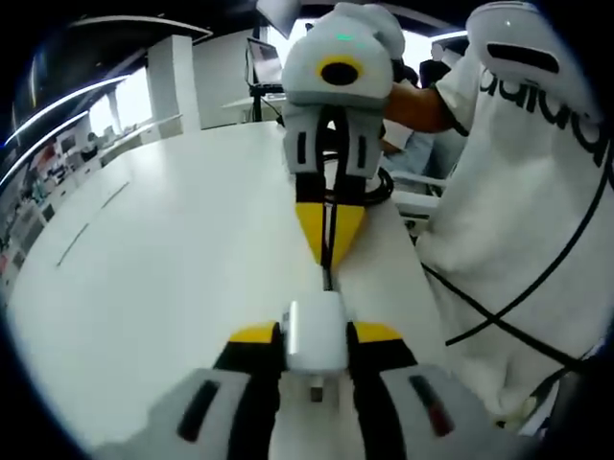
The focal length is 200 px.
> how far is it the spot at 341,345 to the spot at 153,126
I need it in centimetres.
344.0 cm
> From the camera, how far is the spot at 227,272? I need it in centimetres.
16.2 cm
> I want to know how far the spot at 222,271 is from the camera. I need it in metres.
0.163 m
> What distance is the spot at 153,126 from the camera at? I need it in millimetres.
2036 mm
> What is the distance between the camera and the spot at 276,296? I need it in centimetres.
14.6 cm
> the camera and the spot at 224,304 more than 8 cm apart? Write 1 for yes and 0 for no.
1
